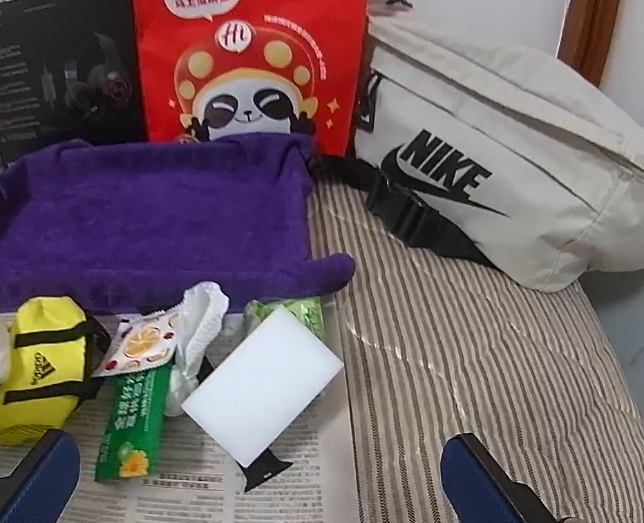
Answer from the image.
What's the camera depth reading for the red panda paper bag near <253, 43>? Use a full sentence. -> The red panda paper bag near <253, 43> sits 38.5 centimeters from the camera.
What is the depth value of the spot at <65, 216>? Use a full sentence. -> Seen from the camera, the spot at <65, 216> lies at a depth of 37.9 centimeters.
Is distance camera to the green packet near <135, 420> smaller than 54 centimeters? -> yes
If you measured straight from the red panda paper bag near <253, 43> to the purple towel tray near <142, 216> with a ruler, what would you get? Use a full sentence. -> The direct distance between the red panda paper bag near <253, 43> and the purple towel tray near <142, 216> works out to 20.6 centimeters.
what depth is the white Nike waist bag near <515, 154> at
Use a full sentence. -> The picture puts the white Nike waist bag near <515, 154> at a depth of 33.7 centimeters.
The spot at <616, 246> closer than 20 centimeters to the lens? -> no
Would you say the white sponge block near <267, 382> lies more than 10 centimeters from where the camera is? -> yes
